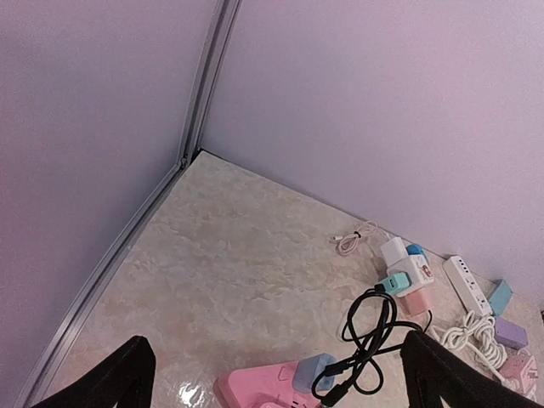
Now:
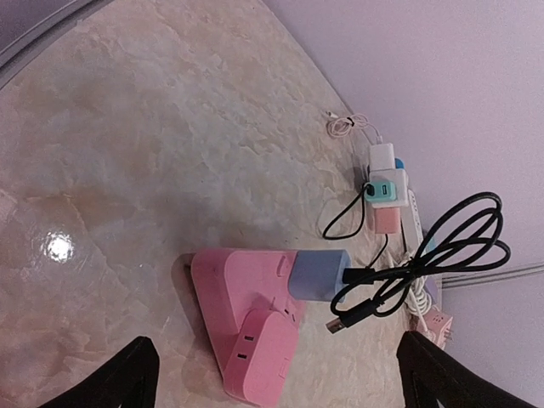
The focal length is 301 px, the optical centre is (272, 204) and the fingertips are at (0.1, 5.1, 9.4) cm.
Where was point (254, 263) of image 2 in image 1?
[254, 375]
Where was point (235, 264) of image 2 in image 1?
[237, 378]
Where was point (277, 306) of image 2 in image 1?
[283, 399]
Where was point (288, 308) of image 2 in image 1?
[297, 400]
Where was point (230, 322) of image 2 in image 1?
out of view
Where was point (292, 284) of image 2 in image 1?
[296, 383]
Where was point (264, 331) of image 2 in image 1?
out of view
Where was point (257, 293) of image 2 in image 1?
[260, 393]
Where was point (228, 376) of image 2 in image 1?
out of view
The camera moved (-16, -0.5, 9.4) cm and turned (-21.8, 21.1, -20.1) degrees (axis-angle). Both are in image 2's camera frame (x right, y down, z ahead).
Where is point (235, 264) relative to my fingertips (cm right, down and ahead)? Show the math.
Match in image 1: (237, 378)
Lens distortion: too large to triangulate
Estimated depth ~ 18.7 cm
Right of the camera = (x - centre x) * depth / focal length = (235 - 272) * 18.7 / 301 = -2.3 cm
Down from the camera = (y - centre y) * depth / focal length = (264 - 204) * 18.7 / 301 = 3.7 cm
From the fingertips = (right, down, depth) - fingertips = (-2.3, 3.7, 18.7) - (0.1, 5.1, 9.4) = (-2.4, -1.4, 9.3) cm
Would closing now pinch that exact spot? no
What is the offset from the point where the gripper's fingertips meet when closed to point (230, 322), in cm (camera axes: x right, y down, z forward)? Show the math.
Match in image 1: out of view, so can't triangulate
Estimated depth ~ 18.2 cm
Right of the camera ~ -2.7 cm
Down from the camera ~ 7.6 cm
From the fingertips = (right, down, depth) - fingertips = (-2.7, 7.6, 18.2) - (0.1, 5.1, 9.4) = (-2.8, 2.5, 8.8) cm
Would closing now pinch that exact spot? no
